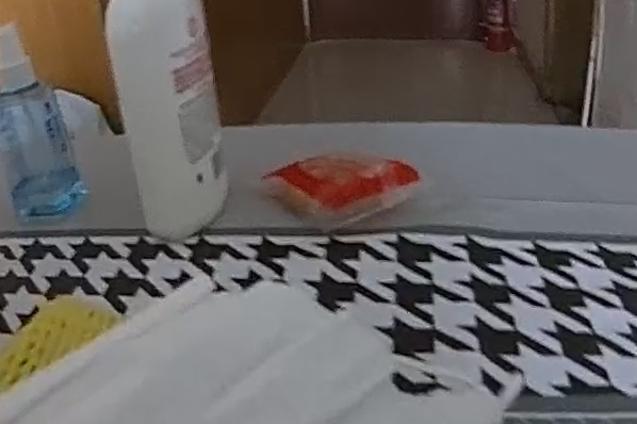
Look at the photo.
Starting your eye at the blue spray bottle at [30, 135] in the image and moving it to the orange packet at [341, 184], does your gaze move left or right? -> right
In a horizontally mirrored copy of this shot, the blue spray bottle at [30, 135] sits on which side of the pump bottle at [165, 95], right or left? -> right
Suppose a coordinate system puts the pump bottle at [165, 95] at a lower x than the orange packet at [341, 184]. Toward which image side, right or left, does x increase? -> right
